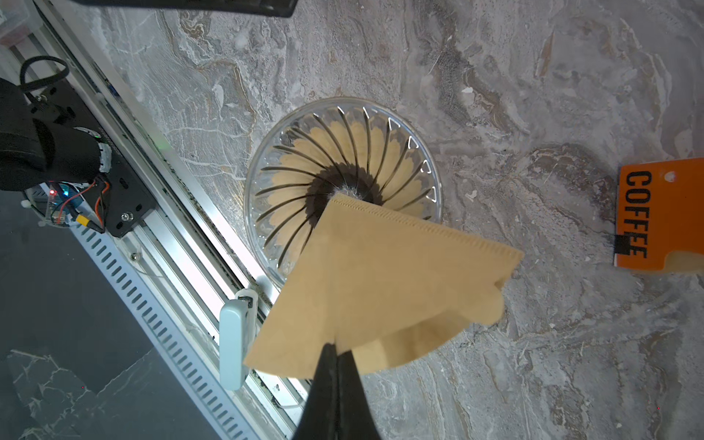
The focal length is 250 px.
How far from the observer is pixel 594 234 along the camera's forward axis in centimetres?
29.6

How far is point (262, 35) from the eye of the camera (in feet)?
1.014

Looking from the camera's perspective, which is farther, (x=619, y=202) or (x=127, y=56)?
(x=127, y=56)

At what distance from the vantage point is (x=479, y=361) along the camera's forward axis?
12.19 inches

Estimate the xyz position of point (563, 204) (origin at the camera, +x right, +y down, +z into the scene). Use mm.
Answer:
(276, -13, 296)

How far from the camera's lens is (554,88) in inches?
11.47

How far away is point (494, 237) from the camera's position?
0.303m

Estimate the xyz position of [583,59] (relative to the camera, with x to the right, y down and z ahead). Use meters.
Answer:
(0.292, -0.172, 0.288)

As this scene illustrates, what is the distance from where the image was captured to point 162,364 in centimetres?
32.9

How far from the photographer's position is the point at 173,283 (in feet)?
1.071

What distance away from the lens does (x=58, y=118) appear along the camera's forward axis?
0.312m

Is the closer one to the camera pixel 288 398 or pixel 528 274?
pixel 528 274

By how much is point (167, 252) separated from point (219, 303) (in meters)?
0.094

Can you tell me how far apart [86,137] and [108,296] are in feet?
0.639

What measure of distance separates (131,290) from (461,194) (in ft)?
1.463

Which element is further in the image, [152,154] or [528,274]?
[152,154]

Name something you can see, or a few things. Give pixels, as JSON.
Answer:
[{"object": "coffee filter", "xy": [380, 274]}, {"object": "dripper", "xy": [323, 152]}]

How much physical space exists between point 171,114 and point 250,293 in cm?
24.1
